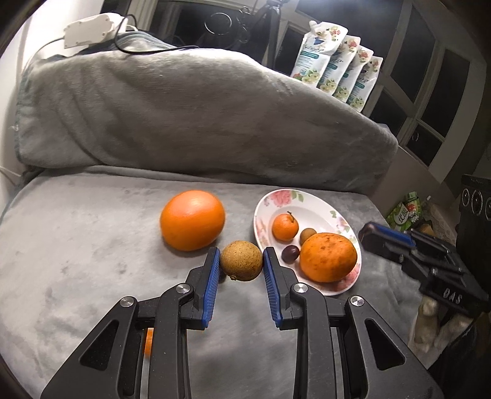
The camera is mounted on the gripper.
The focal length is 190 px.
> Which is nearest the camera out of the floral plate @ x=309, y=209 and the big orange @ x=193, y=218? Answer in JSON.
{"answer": "big orange"}
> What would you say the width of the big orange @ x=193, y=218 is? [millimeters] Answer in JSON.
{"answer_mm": 72}
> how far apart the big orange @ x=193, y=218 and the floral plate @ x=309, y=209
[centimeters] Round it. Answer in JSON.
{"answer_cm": 20}
